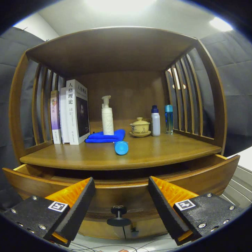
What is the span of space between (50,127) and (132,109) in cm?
37.8

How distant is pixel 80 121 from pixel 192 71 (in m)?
0.453

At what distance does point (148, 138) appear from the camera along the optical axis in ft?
1.360

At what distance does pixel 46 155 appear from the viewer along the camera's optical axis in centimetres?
25.0

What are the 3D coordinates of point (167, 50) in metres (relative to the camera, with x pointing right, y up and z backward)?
(0.154, 0.313, -0.308)

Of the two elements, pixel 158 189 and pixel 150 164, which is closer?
pixel 158 189

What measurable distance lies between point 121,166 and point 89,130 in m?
0.360

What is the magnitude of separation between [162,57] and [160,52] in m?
0.044

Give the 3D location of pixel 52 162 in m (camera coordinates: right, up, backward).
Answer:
(-0.164, -0.093, -0.206)

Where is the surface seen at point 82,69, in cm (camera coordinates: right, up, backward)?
(-19.5, 30.2, -43.7)

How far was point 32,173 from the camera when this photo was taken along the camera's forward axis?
0.205 m

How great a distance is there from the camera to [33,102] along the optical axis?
0.270 metres

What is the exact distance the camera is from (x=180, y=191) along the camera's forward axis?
0.087 m

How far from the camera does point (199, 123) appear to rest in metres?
0.313

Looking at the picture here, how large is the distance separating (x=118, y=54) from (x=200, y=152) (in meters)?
0.437

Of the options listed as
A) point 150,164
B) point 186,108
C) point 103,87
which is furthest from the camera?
point 103,87

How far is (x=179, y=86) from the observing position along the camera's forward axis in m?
0.419

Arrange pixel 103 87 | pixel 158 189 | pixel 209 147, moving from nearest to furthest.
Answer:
pixel 158 189 → pixel 209 147 → pixel 103 87

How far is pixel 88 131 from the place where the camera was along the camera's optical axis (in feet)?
1.670

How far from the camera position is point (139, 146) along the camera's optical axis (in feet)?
1.066

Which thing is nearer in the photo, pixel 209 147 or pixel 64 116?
pixel 209 147

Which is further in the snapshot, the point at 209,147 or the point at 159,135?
the point at 159,135

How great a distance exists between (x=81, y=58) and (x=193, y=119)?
48.0cm
